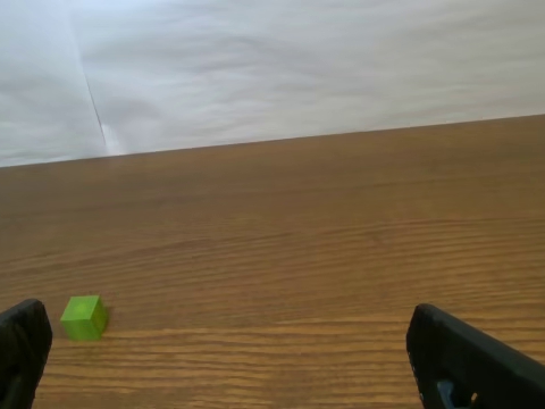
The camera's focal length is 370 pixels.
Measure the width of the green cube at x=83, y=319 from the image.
Roughly 3.8 centimeters.

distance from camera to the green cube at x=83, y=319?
Somewhere near 31.2 centimeters.

